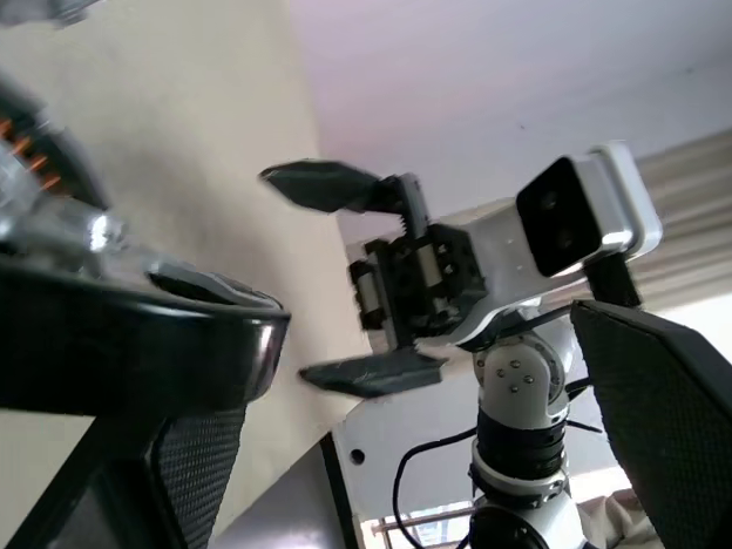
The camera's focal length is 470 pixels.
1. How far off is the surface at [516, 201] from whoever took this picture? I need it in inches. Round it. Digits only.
8
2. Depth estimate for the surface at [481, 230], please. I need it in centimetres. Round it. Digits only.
22
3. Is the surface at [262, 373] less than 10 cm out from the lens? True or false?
true
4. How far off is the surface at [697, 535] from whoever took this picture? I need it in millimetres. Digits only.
64
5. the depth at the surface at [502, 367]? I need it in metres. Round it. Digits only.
0.28
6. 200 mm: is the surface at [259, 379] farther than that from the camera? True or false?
false
